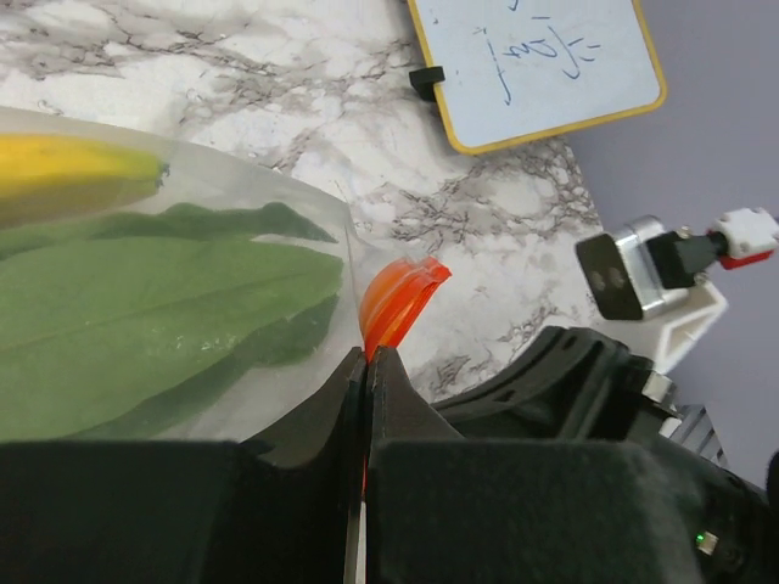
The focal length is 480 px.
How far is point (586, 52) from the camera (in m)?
0.442
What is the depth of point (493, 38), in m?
0.439
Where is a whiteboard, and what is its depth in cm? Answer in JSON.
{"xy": [533, 67], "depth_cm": 43.8}
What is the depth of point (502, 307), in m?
0.452
